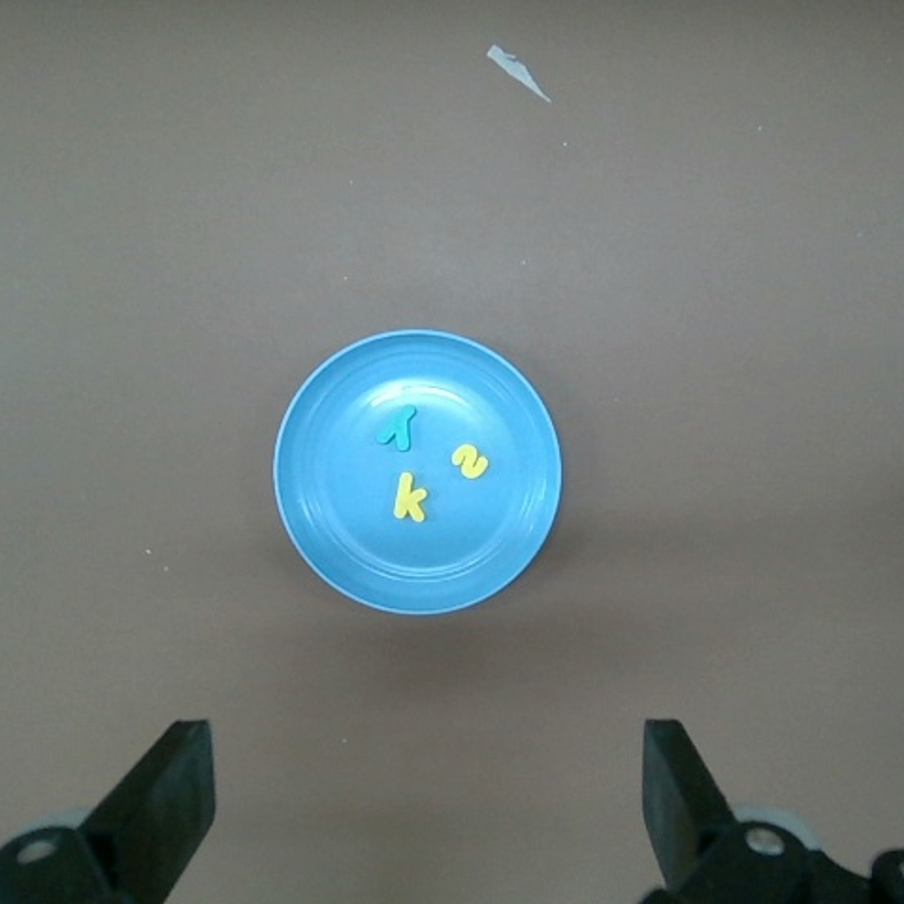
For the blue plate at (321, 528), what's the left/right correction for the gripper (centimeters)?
10.0 cm to the left.
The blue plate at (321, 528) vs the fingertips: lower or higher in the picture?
Higher.
